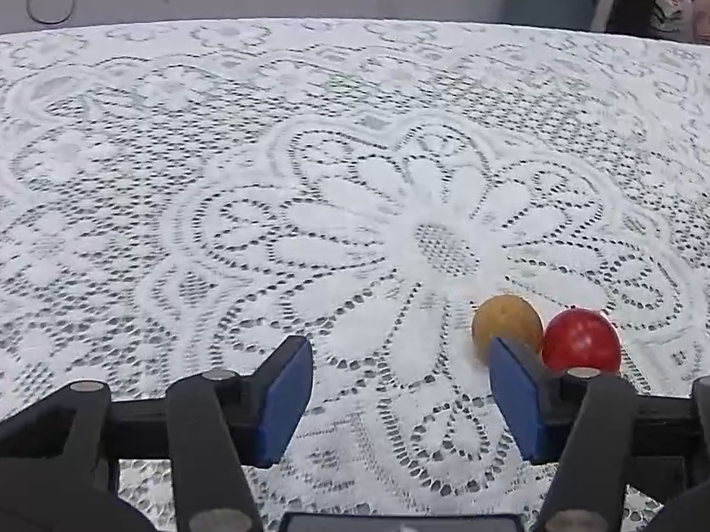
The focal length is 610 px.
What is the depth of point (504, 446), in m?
0.195
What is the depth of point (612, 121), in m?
0.411
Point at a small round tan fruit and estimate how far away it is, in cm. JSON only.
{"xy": [503, 316], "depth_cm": 21.5}
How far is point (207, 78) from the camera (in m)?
0.374
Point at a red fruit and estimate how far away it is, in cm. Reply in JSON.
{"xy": [581, 337], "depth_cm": 20.8}
